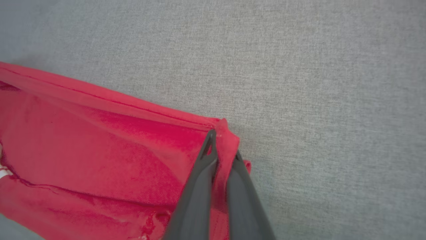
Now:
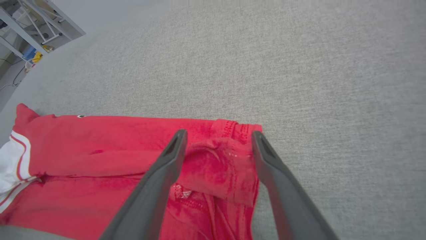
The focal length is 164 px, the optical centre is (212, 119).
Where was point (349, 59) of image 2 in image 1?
[369, 138]
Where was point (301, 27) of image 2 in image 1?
[327, 64]
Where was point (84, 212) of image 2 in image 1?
[58, 229]
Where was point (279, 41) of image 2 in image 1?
[293, 80]
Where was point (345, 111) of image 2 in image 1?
[338, 205]
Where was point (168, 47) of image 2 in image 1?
[149, 40]
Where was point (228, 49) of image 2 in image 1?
[225, 71]
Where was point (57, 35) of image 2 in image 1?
out of view
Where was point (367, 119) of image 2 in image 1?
[357, 221]
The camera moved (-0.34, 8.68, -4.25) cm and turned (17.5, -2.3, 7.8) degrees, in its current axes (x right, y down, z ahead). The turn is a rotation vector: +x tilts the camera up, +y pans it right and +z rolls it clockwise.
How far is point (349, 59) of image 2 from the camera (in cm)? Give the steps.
In image 1: (369, 138)
Lens distortion: too large to triangulate
Depth ~ 14.6 cm
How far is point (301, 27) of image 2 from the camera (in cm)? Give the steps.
In image 1: (327, 64)
Lens distortion: small
With the camera's turn undone = (327, 64) rotated by (-17.5, 2.3, -7.8) degrees = (324, 100)
Shift in y = 100 - 27 = 73 px
Pixels from centre = 100 - 119 = -19 px
Depth = (focal length * move down - pixels from centre * move ahead) / shift = (164 * 8.68 - (-19) * (-4.25)) / 73 = (1423.52 - 80.75) / 73 = 1342.77 / 73 = 18.4 cm
